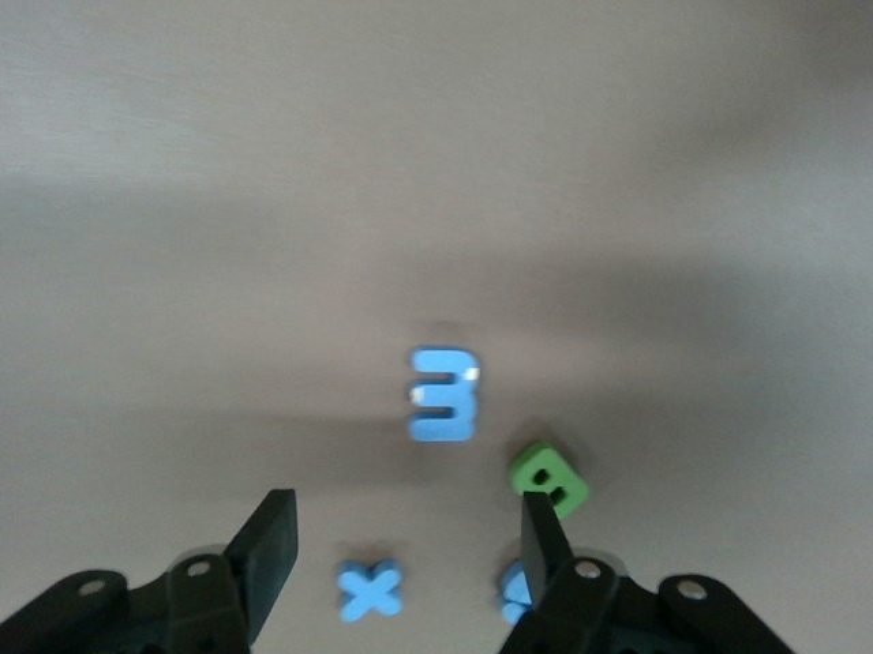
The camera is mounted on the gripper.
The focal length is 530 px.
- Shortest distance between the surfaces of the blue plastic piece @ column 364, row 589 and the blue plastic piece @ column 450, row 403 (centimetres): 5.5
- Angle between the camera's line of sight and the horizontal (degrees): 75
